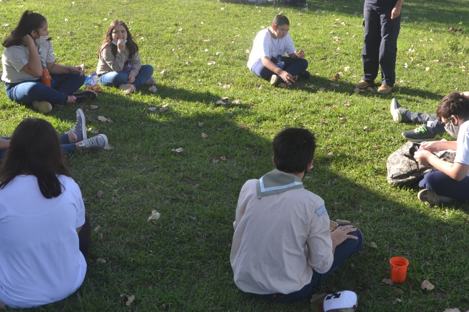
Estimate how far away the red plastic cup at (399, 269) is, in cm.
394.3
